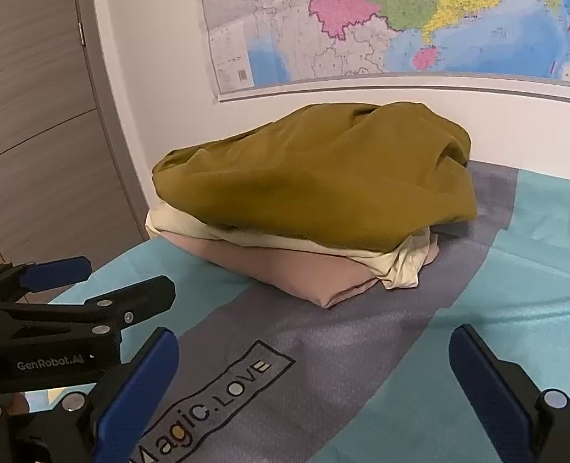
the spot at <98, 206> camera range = 1.277 m
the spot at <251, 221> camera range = 0.289 m
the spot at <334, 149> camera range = 0.258 m
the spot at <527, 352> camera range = 0.177 m
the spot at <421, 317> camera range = 0.238 m
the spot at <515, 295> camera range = 0.225 m
